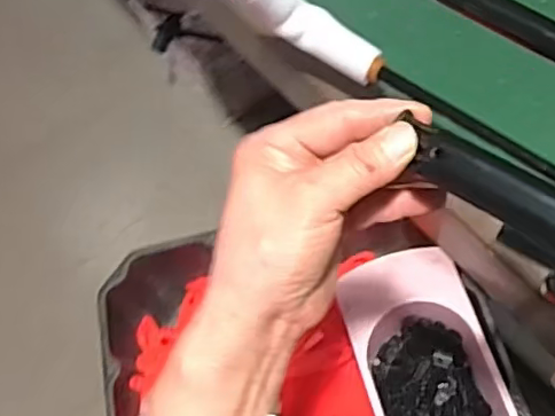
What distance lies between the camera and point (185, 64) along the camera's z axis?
1.799 metres

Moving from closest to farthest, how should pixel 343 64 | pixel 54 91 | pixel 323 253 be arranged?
pixel 323 253 → pixel 343 64 → pixel 54 91

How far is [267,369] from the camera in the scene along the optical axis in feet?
1.057

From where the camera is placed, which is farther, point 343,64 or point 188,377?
point 343,64

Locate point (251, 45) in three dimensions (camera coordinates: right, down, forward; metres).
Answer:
(-0.028, -0.208, 0.881)

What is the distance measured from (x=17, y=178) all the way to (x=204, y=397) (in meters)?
1.752

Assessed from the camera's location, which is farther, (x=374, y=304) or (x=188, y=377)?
(x=374, y=304)

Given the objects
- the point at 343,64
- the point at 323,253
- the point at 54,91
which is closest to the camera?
the point at 323,253

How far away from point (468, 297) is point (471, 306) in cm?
1.2

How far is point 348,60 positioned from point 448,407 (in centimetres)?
41.1

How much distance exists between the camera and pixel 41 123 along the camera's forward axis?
193.3 cm

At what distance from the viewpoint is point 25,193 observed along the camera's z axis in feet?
6.327

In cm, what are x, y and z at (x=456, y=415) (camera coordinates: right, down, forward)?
(20.9, 24.0, 74.4)

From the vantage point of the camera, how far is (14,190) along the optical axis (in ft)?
6.312

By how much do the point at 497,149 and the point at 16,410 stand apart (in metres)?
1.263

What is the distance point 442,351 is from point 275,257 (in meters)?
0.548

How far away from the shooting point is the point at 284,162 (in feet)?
1.039

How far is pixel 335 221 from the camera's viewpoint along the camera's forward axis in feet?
0.977

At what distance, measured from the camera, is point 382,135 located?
0.995 ft

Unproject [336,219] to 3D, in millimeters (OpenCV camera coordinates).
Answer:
(28, 5, 297)

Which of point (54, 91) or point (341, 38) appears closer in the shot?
point (341, 38)

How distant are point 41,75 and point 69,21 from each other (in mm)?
173

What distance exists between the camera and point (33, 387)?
1537mm
